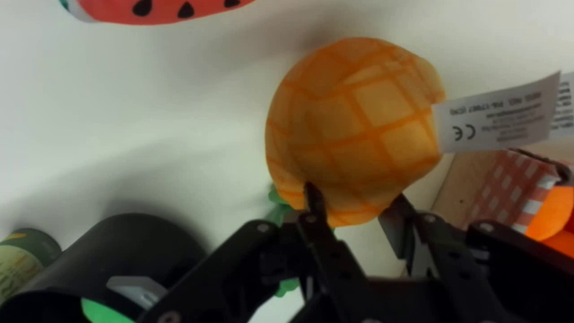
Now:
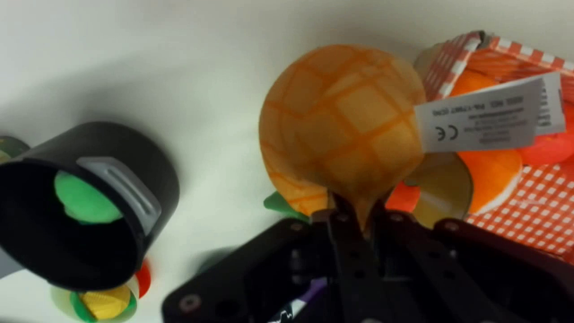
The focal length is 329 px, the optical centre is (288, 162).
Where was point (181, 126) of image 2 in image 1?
[218, 210]
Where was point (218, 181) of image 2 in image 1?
hidden
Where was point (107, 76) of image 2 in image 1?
[136, 163]
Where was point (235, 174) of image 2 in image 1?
hidden
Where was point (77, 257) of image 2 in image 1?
out of view
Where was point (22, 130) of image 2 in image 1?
[45, 221]
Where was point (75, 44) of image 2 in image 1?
[101, 132]
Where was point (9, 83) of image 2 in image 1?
[32, 175]
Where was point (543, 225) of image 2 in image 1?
out of view
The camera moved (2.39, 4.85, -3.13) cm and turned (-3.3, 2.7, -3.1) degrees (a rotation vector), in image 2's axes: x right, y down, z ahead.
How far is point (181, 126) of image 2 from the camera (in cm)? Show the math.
Match in image 1: (218, 210)
Lens distortion: small
Corrected for the turn = (218, 210) rotated by (3.3, -2.7, 3.1) degrees = (200, 187)
Shift in y = 187 - 126 = 61 px
Pixels from centre = 187 - 162 = 25 px
Depth = (focal length * move down - pixels from centre * move ahead) / shift = (329 * 4.85 - 25 * (-3.13)) / 61 = (1595.65 - (-78.25)) / 61 = 1673.9 / 61 = 27.4 cm
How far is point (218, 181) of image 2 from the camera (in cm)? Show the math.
Match in image 1: hidden, so can't triangulate
Depth ≈ 30.2 cm
